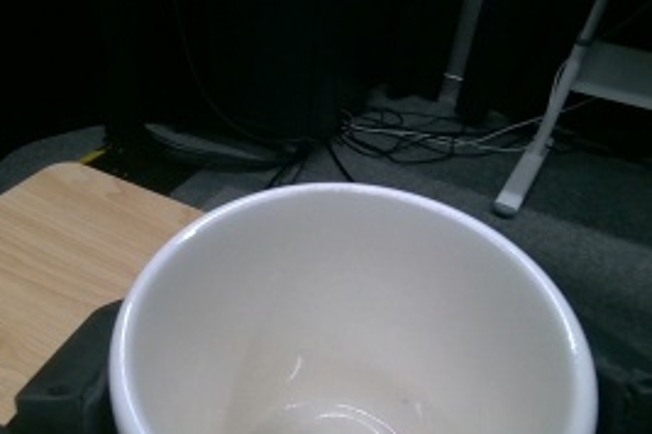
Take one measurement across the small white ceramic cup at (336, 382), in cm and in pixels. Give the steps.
True size ≈ 6.4 cm
Edges: (111, 382), (594, 382)
Size in the image = 594 − 111 = 483 px
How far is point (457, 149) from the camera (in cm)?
184.4
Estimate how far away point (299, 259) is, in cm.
10.0
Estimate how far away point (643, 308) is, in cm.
133.6
